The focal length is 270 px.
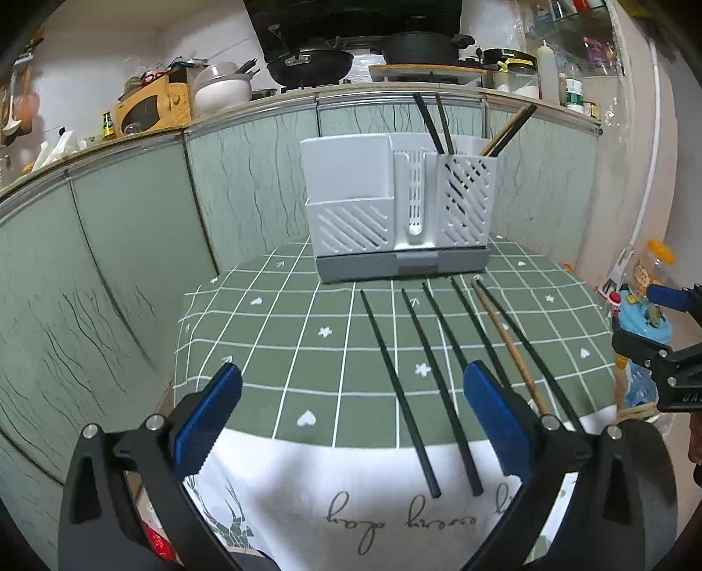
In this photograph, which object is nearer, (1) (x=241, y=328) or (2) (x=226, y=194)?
(1) (x=241, y=328)

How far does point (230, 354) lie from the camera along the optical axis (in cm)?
25.9

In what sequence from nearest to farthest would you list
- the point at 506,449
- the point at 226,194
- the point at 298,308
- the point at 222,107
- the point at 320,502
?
the point at 506,449
the point at 320,502
the point at 298,308
the point at 222,107
the point at 226,194

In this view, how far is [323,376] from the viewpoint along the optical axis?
9.21 inches

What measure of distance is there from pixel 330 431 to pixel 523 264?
1.242ft

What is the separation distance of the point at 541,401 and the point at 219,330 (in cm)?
34.5

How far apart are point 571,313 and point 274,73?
3.551ft

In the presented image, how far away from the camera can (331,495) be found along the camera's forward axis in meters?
0.142

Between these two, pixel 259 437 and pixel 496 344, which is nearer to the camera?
pixel 259 437

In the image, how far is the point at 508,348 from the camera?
0.768 feet

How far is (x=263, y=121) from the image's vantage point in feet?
2.023

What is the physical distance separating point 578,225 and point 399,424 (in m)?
0.918

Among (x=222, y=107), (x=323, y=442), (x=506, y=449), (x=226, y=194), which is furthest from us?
(x=226, y=194)

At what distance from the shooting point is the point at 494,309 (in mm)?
284

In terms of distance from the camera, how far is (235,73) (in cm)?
55.3

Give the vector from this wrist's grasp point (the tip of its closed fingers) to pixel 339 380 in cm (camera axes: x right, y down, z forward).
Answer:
(-1.0, 4.3, 9.9)

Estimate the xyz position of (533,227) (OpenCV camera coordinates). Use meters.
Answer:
(0.569, -0.201, 0.681)

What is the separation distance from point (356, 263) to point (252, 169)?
1.883 ft

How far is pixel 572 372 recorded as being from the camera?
194 mm

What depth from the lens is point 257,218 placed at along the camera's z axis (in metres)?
0.794

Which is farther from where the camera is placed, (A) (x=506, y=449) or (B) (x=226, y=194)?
(B) (x=226, y=194)

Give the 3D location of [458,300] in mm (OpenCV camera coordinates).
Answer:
(130, 10, 306)

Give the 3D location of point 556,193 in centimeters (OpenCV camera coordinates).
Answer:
(62.8, -30.0, 60.6)

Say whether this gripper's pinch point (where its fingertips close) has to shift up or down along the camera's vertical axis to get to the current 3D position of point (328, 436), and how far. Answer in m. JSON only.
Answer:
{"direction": "down", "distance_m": 0.077}

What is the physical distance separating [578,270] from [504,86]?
2.251 ft

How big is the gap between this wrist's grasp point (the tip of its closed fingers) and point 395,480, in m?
0.102

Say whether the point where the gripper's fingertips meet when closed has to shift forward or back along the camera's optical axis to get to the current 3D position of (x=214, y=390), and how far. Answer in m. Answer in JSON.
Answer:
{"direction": "back", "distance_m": 0.045}
